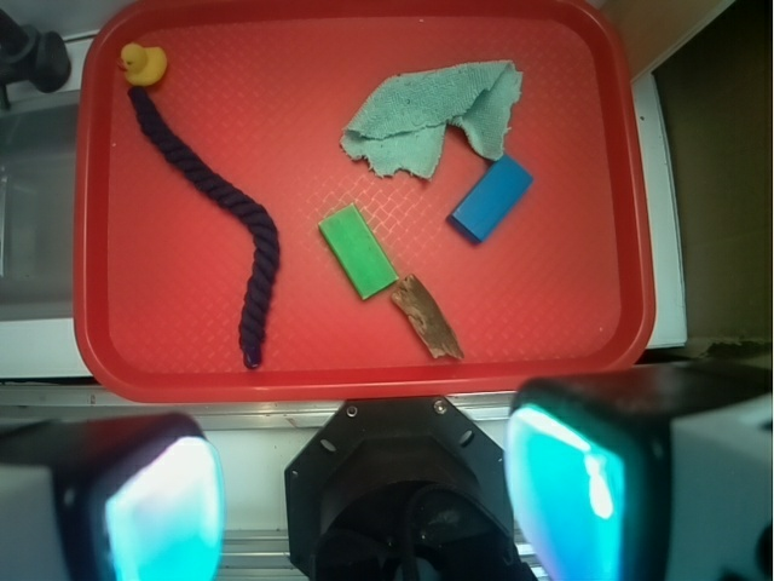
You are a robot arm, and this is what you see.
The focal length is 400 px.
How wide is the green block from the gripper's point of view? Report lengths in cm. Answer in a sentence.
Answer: For the green block, the width is 3.0 cm.
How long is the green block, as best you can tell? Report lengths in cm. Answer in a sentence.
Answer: At full length, the green block measures close to 6.4 cm.
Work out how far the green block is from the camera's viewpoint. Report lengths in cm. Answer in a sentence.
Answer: From the look of it, the green block is 28.7 cm from the camera.
